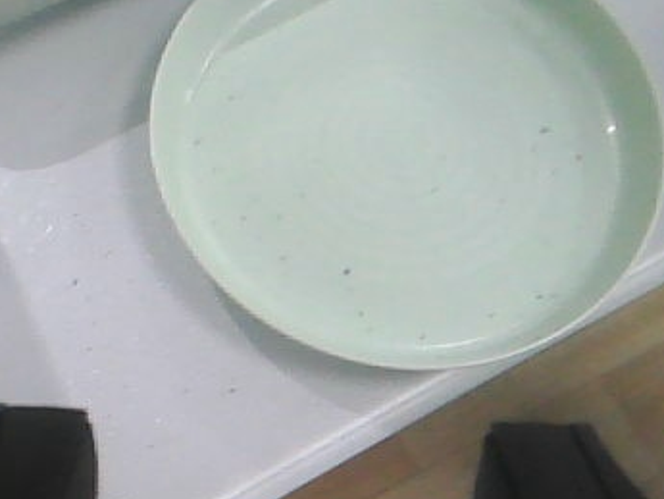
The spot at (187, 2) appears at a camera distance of 38 cm.
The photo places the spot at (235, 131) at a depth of 35 cm.
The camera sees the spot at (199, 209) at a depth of 34 cm.
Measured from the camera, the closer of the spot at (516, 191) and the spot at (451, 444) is the spot at (516, 191).
